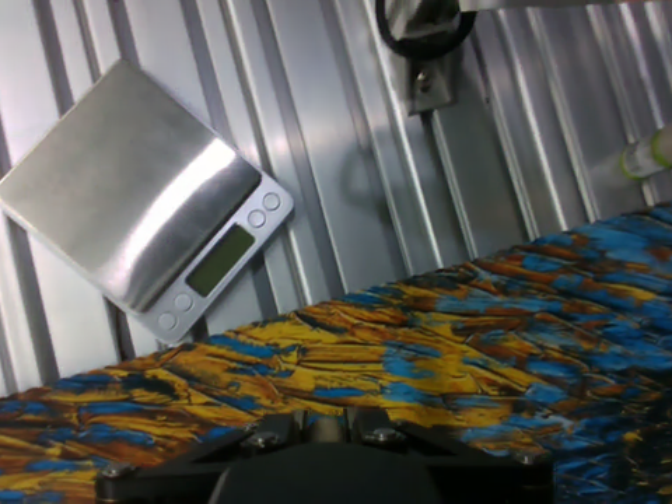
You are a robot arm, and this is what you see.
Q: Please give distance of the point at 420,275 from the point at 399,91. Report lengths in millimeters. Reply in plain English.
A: Roughly 109 mm.
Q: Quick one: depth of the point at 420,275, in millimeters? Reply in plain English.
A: Close to 360 mm.
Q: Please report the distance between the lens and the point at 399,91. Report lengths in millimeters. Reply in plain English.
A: The point at 399,91 sits about 372 mm away.
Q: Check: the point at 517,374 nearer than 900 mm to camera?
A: Yep.
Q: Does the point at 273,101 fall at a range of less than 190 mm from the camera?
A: Nope.
